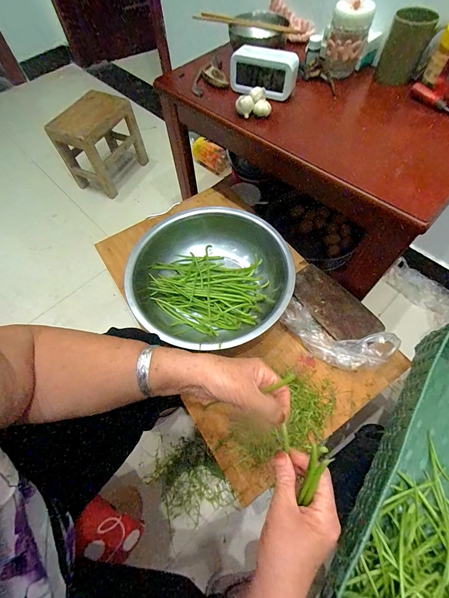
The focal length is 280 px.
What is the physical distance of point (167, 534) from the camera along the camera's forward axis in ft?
2.10

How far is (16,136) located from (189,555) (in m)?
1.48

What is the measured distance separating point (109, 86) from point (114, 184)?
681 millimetres

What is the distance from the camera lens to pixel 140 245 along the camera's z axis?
60.0 cm

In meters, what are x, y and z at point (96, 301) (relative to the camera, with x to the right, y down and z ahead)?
(-0.441, 0.009, 0.960)

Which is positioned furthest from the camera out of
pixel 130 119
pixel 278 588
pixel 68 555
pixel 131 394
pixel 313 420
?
pixel 130 119

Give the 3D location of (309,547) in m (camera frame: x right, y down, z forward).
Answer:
(0.072, 0.212, 0.241)

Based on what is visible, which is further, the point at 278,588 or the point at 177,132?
the point at 177,132

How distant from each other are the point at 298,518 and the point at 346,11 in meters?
0.79

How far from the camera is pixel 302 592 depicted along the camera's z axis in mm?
232

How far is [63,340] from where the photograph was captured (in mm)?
325

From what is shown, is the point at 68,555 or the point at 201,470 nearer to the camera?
the point at 68,555

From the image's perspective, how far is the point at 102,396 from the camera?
0.32 meters

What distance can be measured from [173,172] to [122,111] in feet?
1.05

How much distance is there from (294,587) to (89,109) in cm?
126.2

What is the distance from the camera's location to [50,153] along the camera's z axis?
1094 millimetres

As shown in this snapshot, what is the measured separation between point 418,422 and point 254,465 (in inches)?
12.62

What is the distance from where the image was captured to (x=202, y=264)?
66.0 centimetres

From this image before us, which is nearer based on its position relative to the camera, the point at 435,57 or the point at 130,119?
the point at 435,57

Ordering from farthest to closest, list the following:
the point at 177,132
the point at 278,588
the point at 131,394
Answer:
the point at 177,132 → the point at 131,394 → the point at 278,588

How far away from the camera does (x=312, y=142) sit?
641 mm

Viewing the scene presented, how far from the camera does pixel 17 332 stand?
1.036 feet

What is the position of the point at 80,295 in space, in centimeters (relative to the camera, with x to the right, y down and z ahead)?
(-48.9, -1.3, 94.7)
